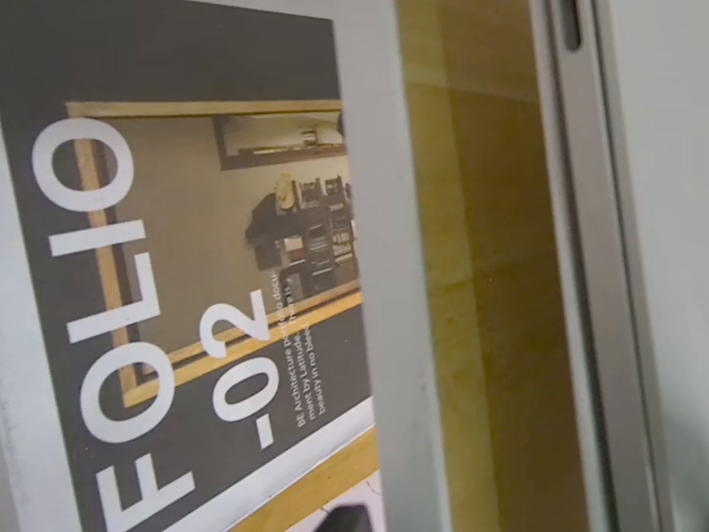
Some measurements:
Prompt: Depth to the spot at pixel (590, 255), please. Answer in m. Return JSON.
Response: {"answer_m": 0.068}

Prompt: depth check: the spot at pixel (140, 159) beyond the spot at pixel (449, 126)? Return JSON.
Response: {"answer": true}

Prompt: For this image, is the spot at pixel (516, 507) less than 0.2m away from the camera? Return JSON.
Response: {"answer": true}

